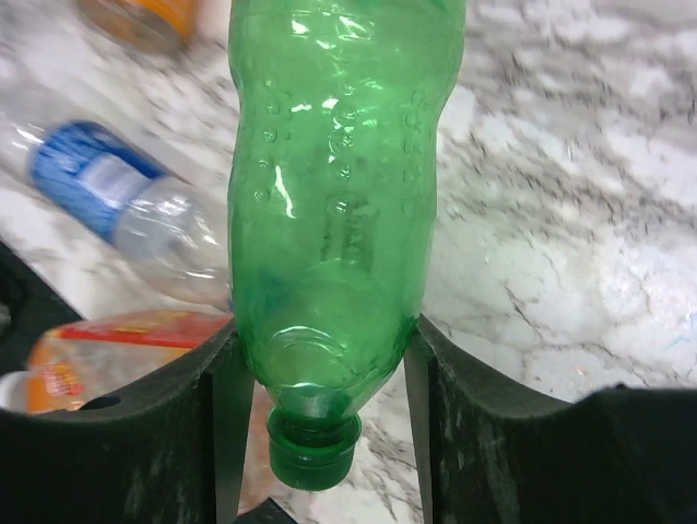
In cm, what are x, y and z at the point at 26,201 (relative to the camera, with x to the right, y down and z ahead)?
(-25.5, -4.8, 33.7)

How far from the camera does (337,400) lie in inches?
4.40

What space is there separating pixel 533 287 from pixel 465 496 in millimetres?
173

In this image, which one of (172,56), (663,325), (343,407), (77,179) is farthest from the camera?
(172,56)

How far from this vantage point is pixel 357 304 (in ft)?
0.35

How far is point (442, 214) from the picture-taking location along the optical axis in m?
0.24

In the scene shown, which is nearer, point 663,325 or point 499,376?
point 499,376

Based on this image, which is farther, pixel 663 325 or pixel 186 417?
pixel 663 325

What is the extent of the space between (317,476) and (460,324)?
0.14 meters

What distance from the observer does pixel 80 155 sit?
249 millimetres

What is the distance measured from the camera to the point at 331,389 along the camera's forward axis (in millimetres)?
109

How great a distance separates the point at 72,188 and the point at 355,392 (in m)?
0.22

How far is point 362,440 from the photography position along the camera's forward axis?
256mm

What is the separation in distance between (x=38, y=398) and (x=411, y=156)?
0.851 feet

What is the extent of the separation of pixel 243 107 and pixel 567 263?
0.19 metres

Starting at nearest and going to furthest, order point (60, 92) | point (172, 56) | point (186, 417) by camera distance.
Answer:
point (186, 417), point (172, 56), point (60, 92)

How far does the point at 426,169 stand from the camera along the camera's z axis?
0.11 meters

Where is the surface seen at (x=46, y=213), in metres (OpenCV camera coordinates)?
(-0.235, -0.037, 0.331)

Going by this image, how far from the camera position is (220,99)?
284 mm

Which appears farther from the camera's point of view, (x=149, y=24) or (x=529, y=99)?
(x=149, y=24)

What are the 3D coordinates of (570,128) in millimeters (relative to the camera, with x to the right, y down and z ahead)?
(116, -70, 221)

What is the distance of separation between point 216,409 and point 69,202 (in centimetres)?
21.1

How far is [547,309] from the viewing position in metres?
0.23
